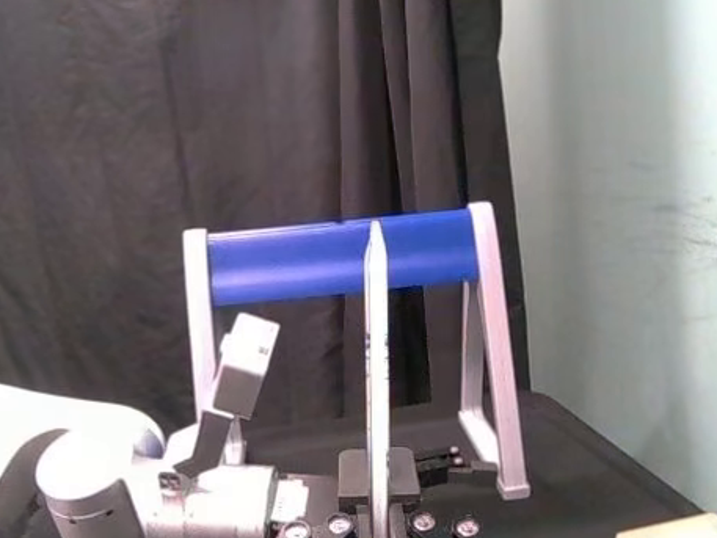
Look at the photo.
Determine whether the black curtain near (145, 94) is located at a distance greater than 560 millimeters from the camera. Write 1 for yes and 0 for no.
1
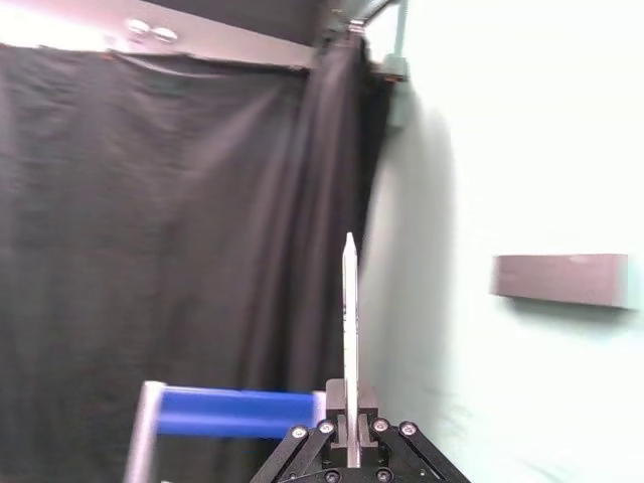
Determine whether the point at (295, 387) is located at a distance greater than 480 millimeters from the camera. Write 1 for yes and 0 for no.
1
